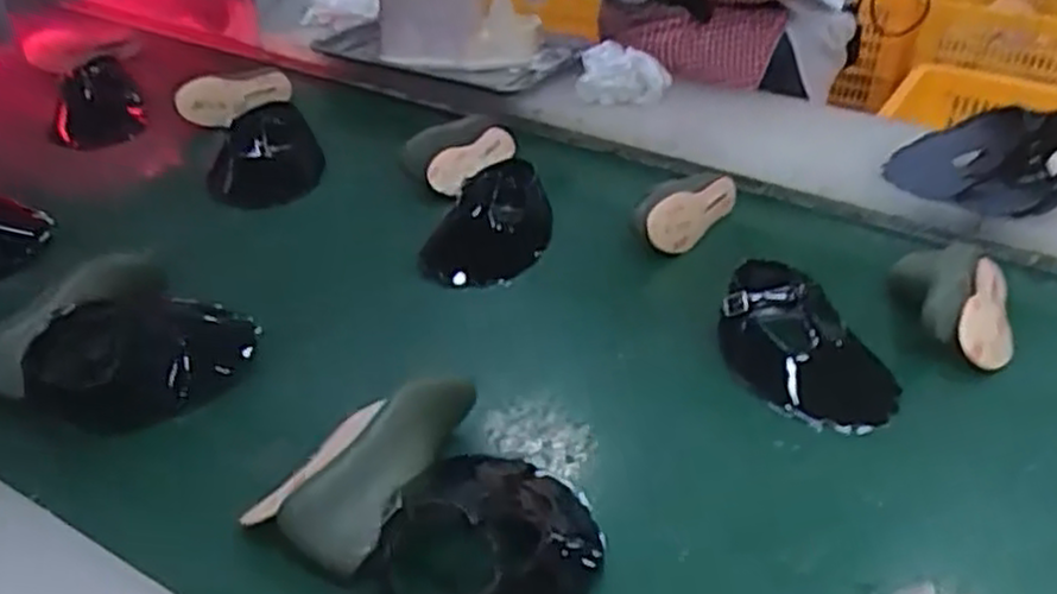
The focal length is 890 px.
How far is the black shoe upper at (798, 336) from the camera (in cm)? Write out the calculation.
Opposite edges: (734, 270), (870, 433)
Real size ~ 19.3 cm
Apparent size = sqrt((870 - 734)**2 + (433 - 270)**2) = 212 px
Distance from the camera = focal length * real size / apparent size = 890 * 19.3 / 212 = 81.0 cm
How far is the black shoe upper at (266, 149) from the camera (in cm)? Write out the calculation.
Opposite edges: (208, 171), (324, 171)
Real size ~ 15.3 cm
Apparent size = 324 - 208 = 116 px
Distance from the camera = focal length * real size / apparent size = 890 * 15.3 / 116 = 117.4 cm
